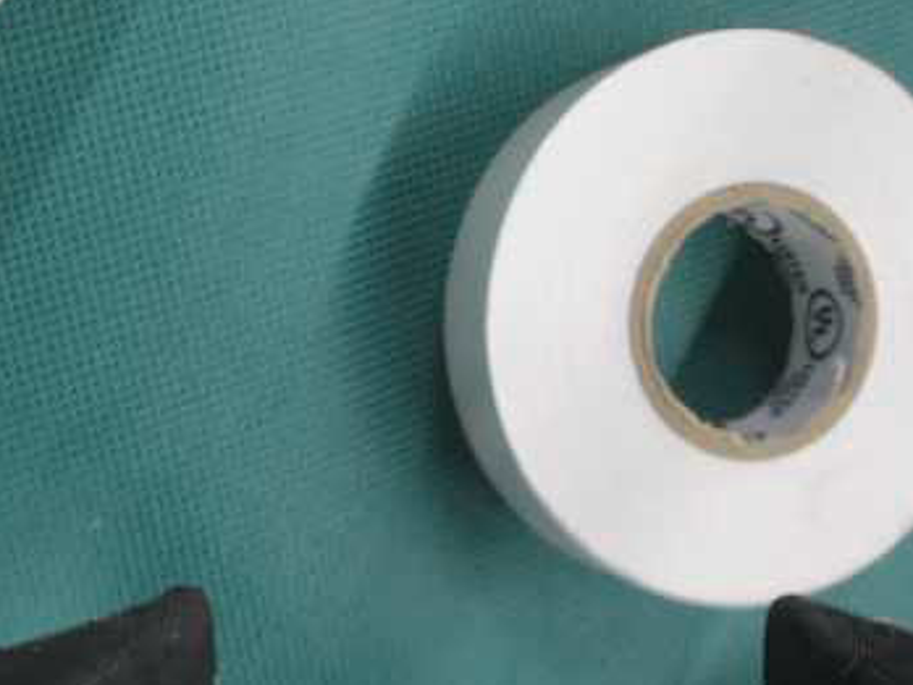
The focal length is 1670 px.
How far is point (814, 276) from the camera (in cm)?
23.5
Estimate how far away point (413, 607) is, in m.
0.229
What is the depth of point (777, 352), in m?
0.243
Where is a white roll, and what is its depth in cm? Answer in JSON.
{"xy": [764, 129], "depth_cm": 21.8}
